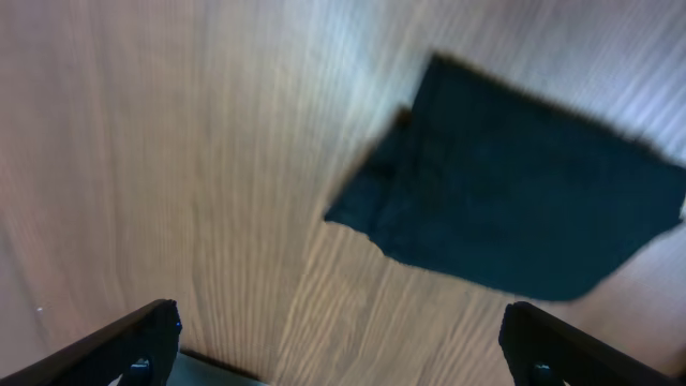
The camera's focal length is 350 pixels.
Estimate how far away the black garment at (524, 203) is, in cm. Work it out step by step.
Physical size: about 18.7 cm
Opposite edges: (380, 143), (635, 250)
Size in pixels = sqrt((635 - 380)^2 + (250 - 143)^2) = 277 px
Distance = focal length * physical size / size in pixels = 350 * 18.7 / 277 = 23.6 cm
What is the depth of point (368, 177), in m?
0.24
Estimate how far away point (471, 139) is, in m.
0.23
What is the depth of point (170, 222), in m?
0.36
